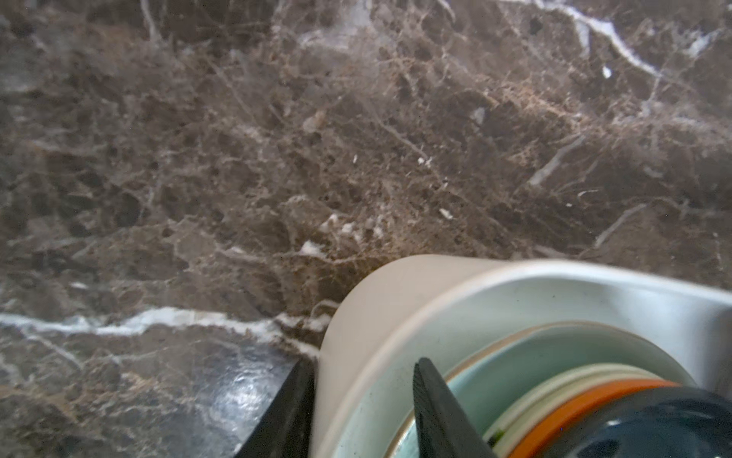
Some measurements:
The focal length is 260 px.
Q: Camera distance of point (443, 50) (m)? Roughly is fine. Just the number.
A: 0.13
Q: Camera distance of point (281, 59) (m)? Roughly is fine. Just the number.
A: 0.12
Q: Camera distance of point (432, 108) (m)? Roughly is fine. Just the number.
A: 0.13
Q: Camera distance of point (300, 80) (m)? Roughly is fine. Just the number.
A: 0.12
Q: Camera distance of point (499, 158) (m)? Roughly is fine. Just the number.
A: 0.13
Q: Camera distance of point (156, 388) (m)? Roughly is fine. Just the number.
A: 0.11
